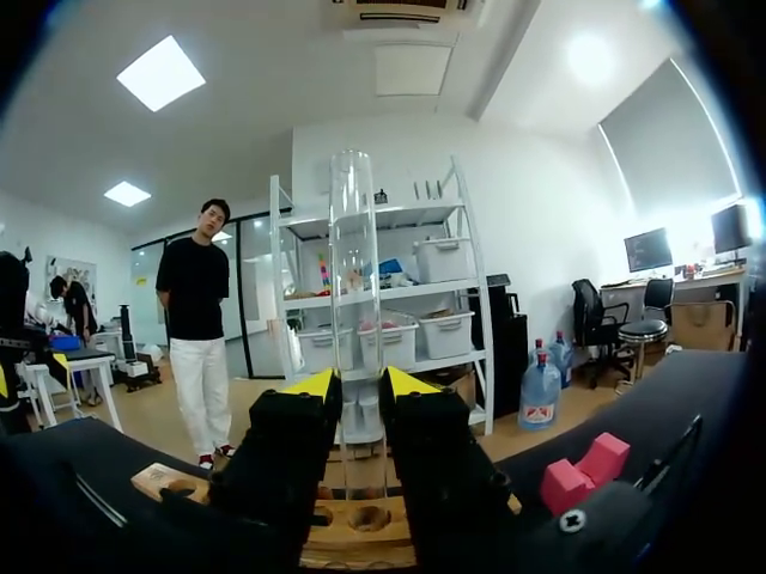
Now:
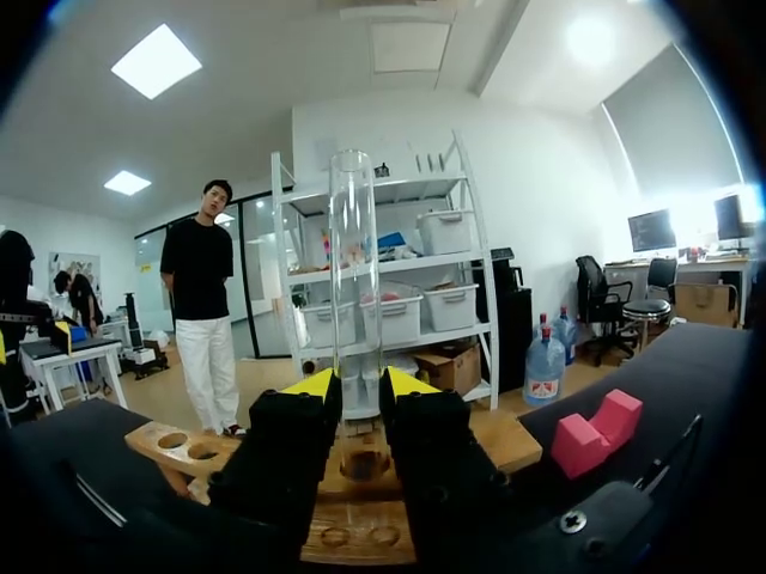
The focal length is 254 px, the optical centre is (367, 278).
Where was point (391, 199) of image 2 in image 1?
[388, 225]
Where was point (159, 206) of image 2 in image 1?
[158, 219]
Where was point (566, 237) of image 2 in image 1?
[562, 260]
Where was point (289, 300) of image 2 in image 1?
[284, 324]
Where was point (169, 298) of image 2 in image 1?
[164, 313]
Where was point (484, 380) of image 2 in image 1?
[478, 406]
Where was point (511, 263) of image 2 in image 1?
[507, 289]
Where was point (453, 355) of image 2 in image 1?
[447, 382]
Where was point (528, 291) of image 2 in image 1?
[524, 317]
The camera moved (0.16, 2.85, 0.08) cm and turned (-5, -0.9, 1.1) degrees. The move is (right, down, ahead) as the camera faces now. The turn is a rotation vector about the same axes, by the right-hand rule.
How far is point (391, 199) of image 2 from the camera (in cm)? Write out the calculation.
Match in image 1: (388, 225)
Lens distortion: small
Without the rotation = (388, 225) rotated by (5, 0.9, -1.1) degrees = (391, 201)
Parallax in y = 201 − 199 = 2 px, too small to triangulate
Estimated depth ≈ 170.1 cm
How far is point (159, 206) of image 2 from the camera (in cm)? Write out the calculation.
Match in image 1: (158, 219)
Lens distortion: too large to triangulate
Estimated depth ≈ 321.8 cm
